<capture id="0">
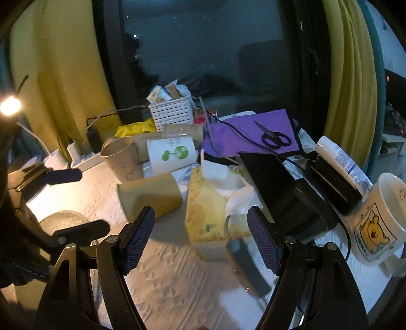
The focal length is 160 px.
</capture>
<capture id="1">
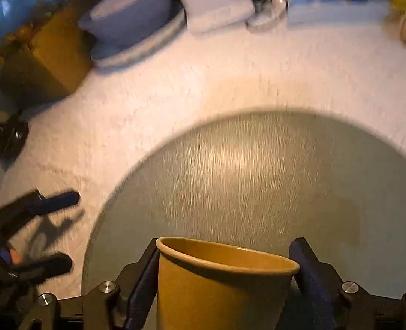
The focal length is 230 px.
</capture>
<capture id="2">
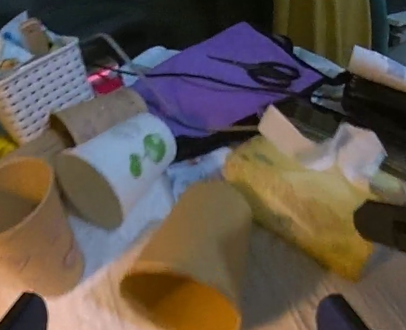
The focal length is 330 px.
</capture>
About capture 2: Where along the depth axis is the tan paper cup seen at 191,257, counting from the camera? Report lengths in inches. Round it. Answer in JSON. {"answer_in": 6}
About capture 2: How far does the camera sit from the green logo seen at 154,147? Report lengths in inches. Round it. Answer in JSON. {"answer_in": 10}
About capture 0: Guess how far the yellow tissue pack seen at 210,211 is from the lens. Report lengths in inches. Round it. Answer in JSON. {"answer_in": 6}
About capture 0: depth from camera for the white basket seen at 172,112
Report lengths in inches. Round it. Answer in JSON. {"answer_in": 14}
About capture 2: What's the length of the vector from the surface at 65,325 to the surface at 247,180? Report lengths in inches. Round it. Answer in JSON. {"answer_in": 6}
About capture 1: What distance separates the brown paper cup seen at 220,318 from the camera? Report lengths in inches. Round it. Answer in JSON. {"answer_in": 3}
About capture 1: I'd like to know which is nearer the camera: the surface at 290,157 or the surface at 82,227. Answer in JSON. {"answer": "surface at 290,157"}
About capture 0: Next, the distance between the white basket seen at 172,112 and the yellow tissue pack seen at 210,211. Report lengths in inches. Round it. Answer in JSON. {"answer_in": 11}
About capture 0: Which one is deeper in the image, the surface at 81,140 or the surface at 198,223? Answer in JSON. {"answer": "surface at 81,140"}
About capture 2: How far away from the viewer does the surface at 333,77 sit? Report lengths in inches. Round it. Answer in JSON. {"answer_in": 14}
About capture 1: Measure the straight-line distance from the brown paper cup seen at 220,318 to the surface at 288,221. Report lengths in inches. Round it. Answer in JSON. {"answer_in": 4}
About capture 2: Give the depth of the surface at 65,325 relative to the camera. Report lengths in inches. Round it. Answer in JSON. {"answer_in": 8}
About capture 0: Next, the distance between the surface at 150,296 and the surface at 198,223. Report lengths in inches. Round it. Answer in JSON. {"answer_in": 4}
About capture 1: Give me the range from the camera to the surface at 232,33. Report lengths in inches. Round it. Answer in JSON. {"answer_in": 11}
